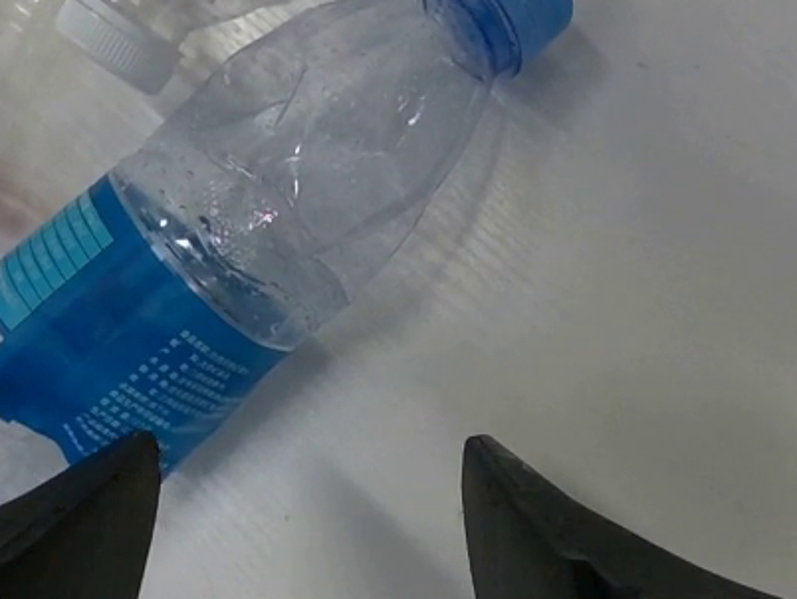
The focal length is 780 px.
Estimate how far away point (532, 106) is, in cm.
21.2
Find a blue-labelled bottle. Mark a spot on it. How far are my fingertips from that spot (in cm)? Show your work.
Where the fingertips would meet: at (306, 451), depth ≈ 14.9 cm
Blue-labelled bottle: at (145, 308), depth ≈ 17.8 cm
Ahead = object depth - fingertip depth = 17.8 - 14.9 = 2.9 cm
Right of the fingertips ≈ -3.8 cm
Down from the fingertips ≈ -2.9 cm
Straight-line distance = √(ahead² + right² + down²) = √(2.9² + (-3.8)² + (-2.9)²) = 5.6 cm
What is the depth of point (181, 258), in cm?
17.6
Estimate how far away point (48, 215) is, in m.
0.249
